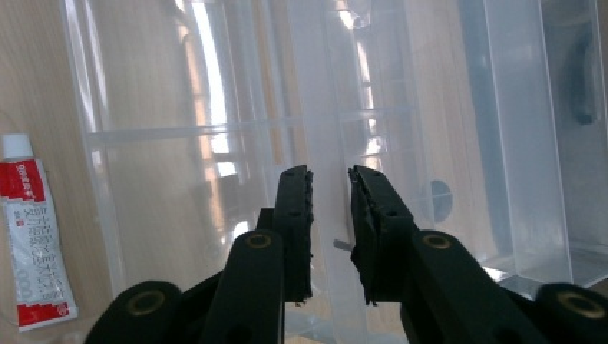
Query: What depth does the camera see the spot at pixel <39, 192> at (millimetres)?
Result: 213 mm
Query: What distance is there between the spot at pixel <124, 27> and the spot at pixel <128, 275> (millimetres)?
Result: 197 mm
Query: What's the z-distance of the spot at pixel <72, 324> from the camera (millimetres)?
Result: 227 mm
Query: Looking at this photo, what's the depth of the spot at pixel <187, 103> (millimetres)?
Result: 263 mm
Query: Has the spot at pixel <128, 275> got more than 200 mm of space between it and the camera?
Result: yes
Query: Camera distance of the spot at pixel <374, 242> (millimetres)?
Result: 79 mm
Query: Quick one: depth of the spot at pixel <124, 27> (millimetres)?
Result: 247 mm
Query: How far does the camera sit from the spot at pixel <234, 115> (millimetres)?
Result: 278 mm
